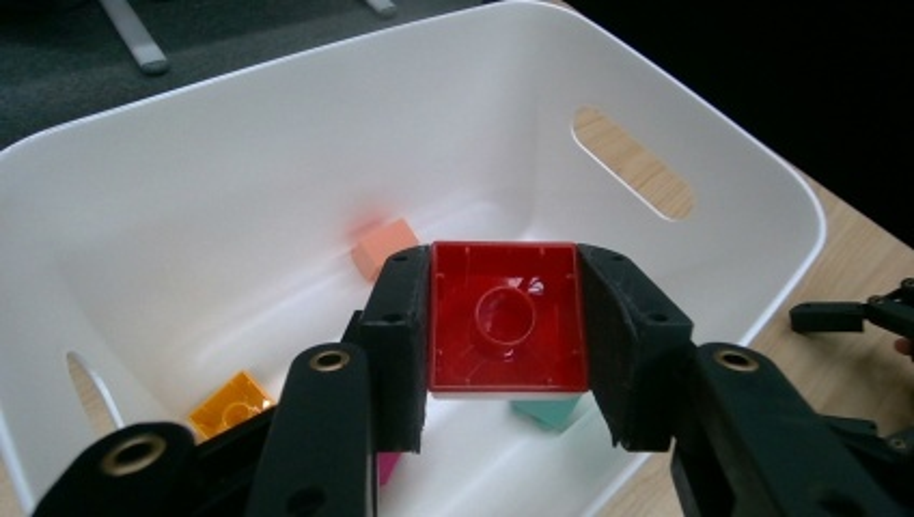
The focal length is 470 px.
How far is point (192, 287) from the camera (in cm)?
22.4
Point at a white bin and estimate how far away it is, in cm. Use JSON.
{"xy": [693, 141], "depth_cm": 21.8}
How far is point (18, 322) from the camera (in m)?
0.128
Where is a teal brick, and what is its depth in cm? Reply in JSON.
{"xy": [550, 412], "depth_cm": 25.4}
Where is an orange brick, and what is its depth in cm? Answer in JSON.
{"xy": [231, 401], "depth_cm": 22.3}
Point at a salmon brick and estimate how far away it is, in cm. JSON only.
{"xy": [384, 242], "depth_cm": 27.5}
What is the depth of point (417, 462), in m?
0.241
